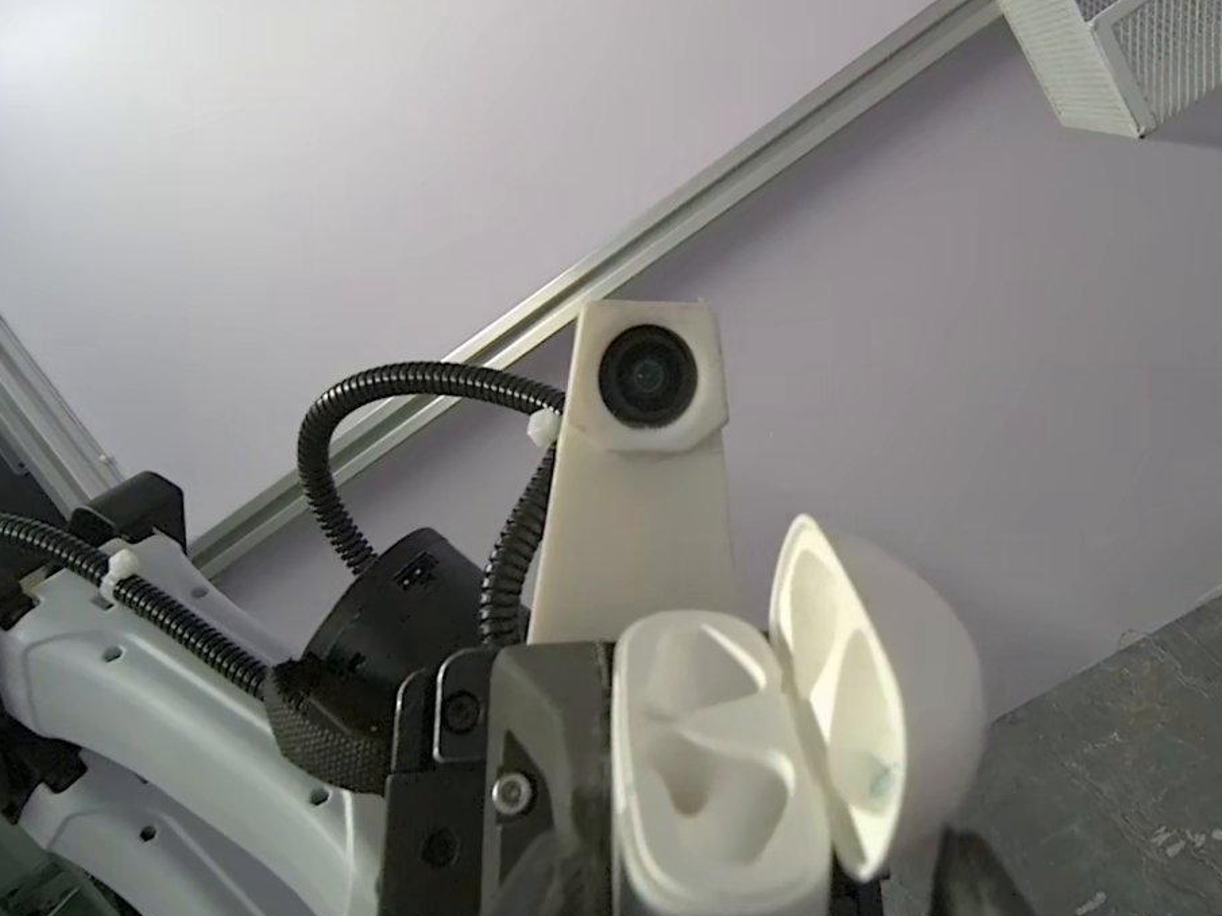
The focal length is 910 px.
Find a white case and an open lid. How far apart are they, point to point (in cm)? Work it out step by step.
White case: at (707, 889), depth ≈ 8.6 cm
Open lid: at (862, 691), depth ≈ 9.5 cm
Difference across the image ≈ 2.1 cm
Depth difference = 9.5 - 8.6 = 0.9 cm
Total distance = sqrt(difference across the image^2 + depth difference^2) = sqrt(2.1^2 + 0.9^2) = 2.3 cm
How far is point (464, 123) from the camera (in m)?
0.620
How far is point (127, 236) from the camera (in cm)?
65.8
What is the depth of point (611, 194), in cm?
61.9
